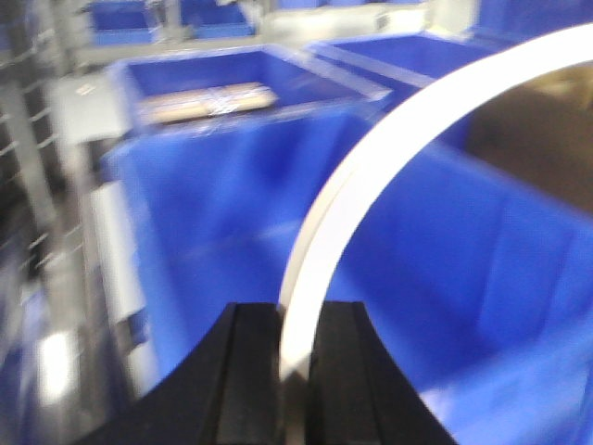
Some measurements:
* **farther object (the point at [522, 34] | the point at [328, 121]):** The point at [522, 34]
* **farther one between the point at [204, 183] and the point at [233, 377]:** The point at [204, 183]
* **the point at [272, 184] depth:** 63.0 centimeters
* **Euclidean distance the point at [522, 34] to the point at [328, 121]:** 76.1 centimeters
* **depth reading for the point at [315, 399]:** 8.4 centimeters
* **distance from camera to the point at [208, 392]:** 7.7 centimeters
